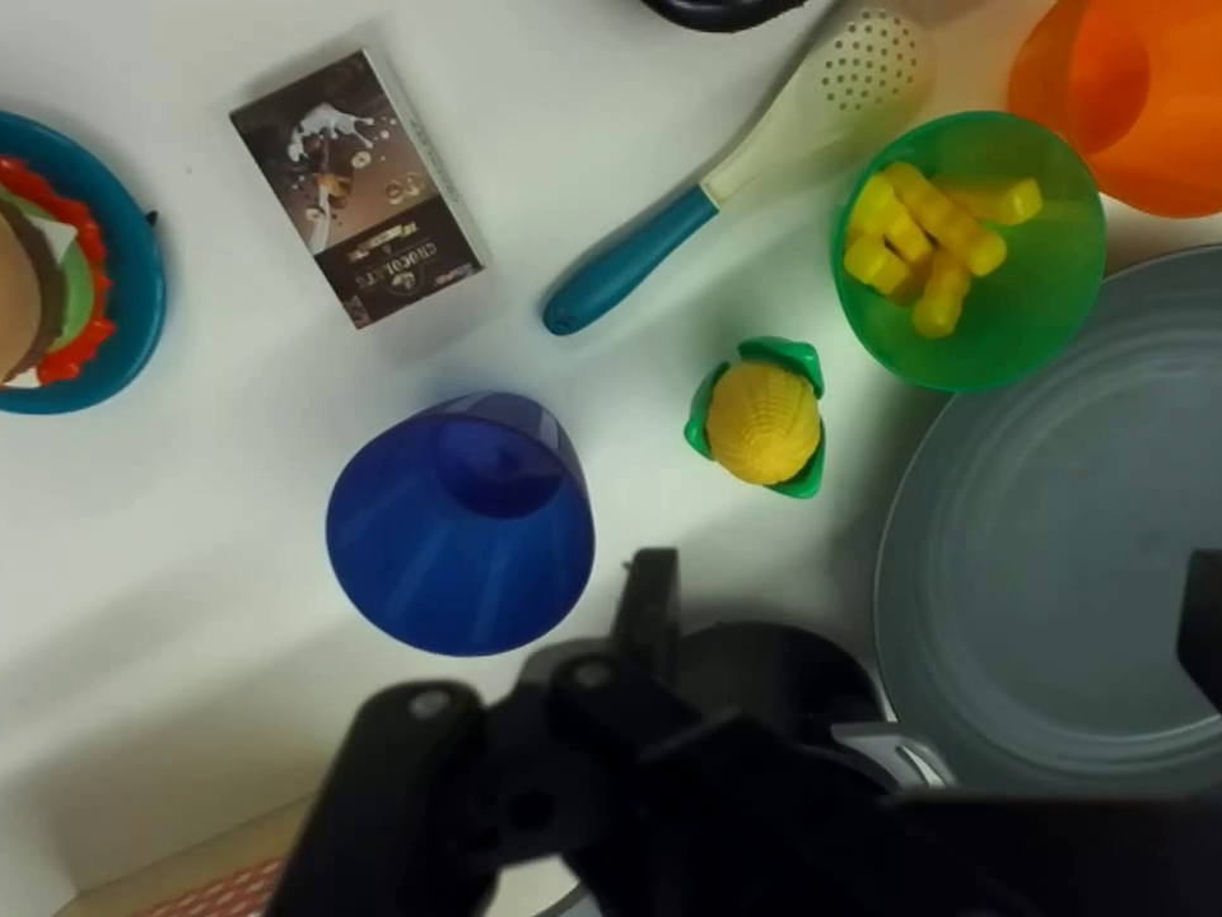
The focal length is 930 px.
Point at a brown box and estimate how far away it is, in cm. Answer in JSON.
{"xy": [331, 131], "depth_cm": 29.2}
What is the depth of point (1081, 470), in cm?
37.0
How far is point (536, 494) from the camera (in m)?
0.352
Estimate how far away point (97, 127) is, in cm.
30.2
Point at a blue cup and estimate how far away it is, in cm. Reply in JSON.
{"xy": [462, 524], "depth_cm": 34.6}
